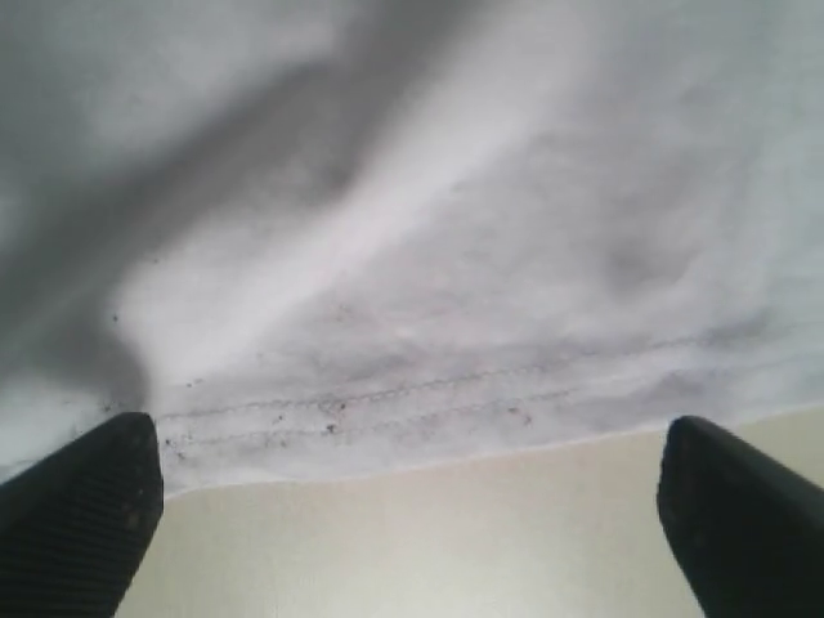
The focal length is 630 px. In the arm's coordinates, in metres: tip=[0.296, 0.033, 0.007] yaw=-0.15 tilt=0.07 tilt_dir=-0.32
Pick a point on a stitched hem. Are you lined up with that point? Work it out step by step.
Stitched hem: pixel (451, 388)
Going straight down, the gripper lands at: (397, 377)
Gap right in the picture ≈ 0.013 m
Gap up in the picture ≈ -0.003 m
Picture right, in the arm's axes = (cos(yaw), sin(yaw)) = (cos(-0.15), sin(-0.15)) = (0.989, -0.149)
Picture up, in the arm's axes = (-sin(yaw), cos(yaw)) = (0.149, 0.989)
Move = gap right * picture right + gap up * picture up = 0.013 * (0.989, -0.149) + (-0.003) * (0.149, 0.989) = (0.012, -0.005) m
Goal = tip + move = (0.296, 0.033) + (0.012, -0.005) = (0.308, 0.028) m
Distance to move = sqrt(0.012^2 + (-0.005)^2) = 0.013 m
Lined up (within 0.02 m)? 0.013 < 0.02, so yes
